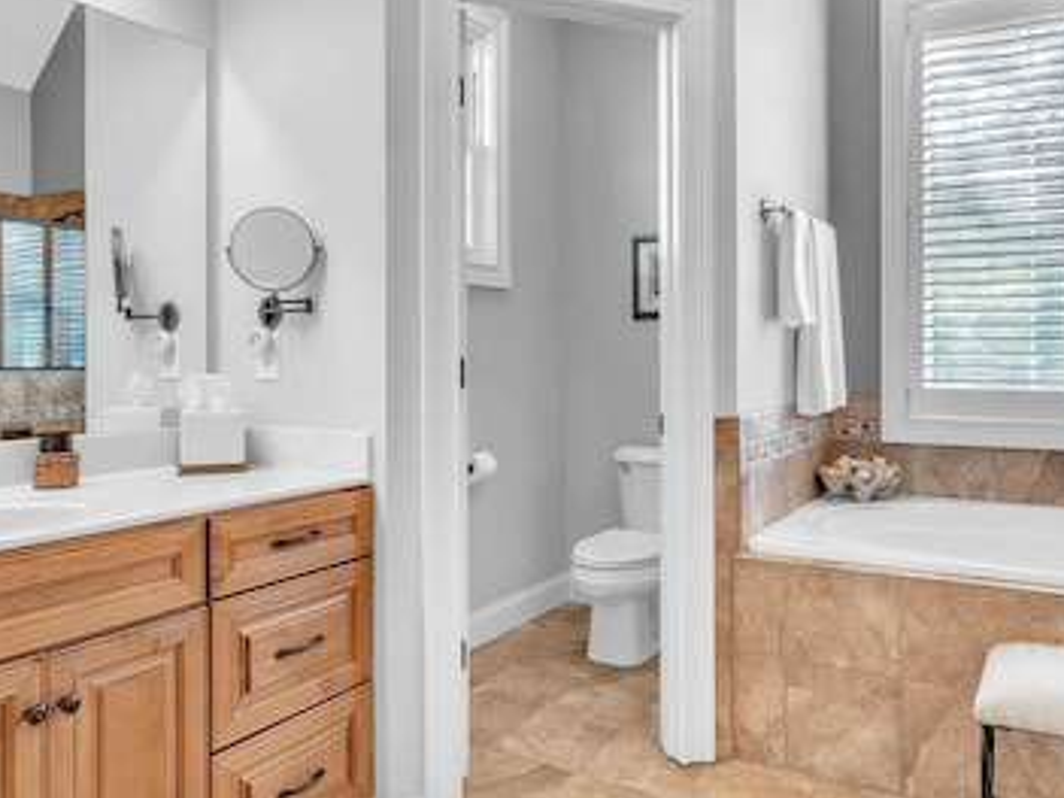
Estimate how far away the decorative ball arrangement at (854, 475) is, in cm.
315.8
